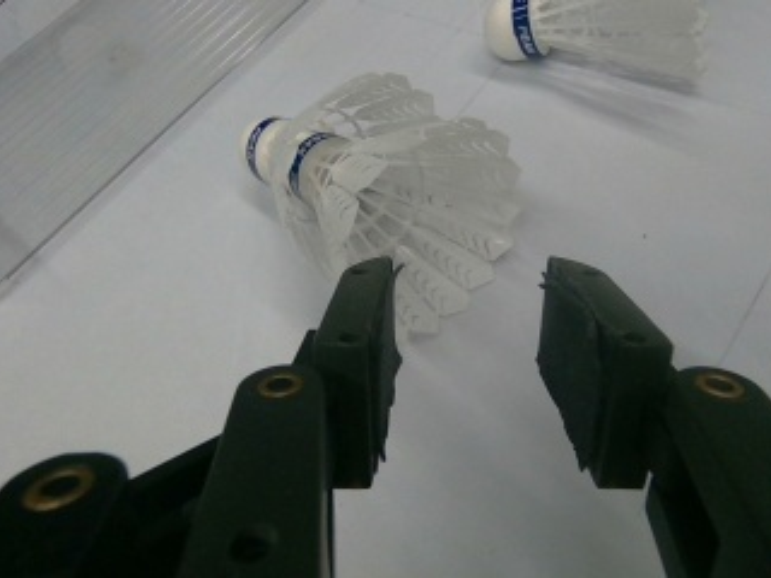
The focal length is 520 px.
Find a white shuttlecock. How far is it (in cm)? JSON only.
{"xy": [524, 34], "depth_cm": 19.3}
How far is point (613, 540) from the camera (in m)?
0.127
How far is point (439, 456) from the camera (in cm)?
14.5
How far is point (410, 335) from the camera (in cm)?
16.4
